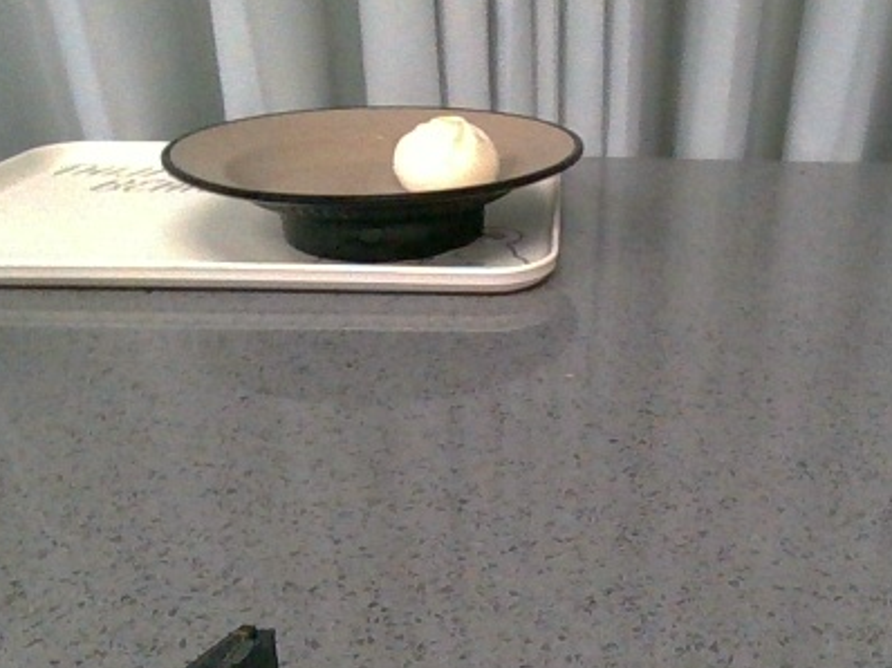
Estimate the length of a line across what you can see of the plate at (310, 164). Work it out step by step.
Actual size ≈ 15.7 cm
Edge pixels: (191, 184), (525, 184)
Apparent size = 525 - 191 = 334 px
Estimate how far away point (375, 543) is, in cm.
26.0
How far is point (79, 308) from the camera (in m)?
0.421
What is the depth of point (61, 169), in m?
0.635
